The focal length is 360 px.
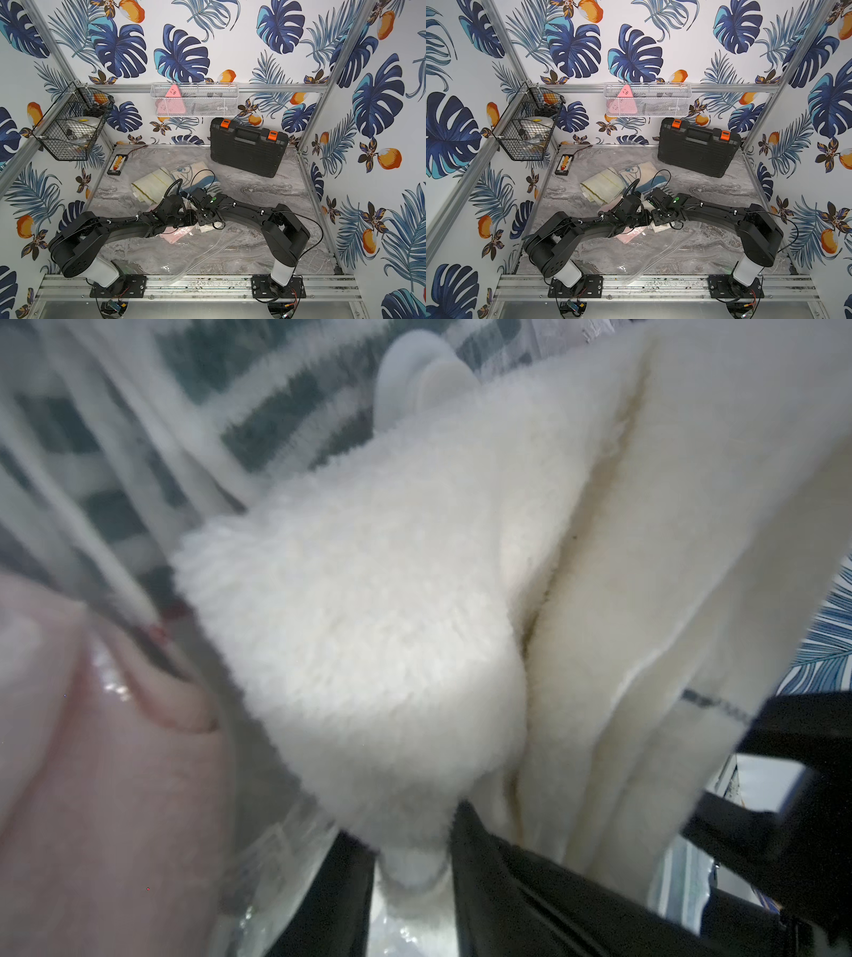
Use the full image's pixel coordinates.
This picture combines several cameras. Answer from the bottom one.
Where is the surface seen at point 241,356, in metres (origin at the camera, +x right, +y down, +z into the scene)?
(-0.051, -0.074, 0.096)

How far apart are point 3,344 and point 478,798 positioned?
5.70 inches

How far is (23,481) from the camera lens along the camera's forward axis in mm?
68

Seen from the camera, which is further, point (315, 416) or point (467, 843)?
point (315, 416)

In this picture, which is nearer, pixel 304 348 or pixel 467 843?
pixel 467 843

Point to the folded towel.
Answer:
[380, 628]

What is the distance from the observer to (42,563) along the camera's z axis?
0.07 meters

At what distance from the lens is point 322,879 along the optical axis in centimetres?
6.9

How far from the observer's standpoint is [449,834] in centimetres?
9.0

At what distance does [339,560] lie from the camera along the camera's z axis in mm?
61

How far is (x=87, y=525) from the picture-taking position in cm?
7.5

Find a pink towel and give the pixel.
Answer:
(21, 734)

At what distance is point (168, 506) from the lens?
0.09m

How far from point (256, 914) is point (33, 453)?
124 mm

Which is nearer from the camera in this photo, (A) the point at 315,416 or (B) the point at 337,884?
(B) the point at 337,884

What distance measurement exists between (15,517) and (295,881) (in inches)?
4.52

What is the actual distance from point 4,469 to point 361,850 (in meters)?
0.10

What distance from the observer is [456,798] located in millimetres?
92

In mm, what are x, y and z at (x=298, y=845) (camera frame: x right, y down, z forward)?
(-42, 63, 118)
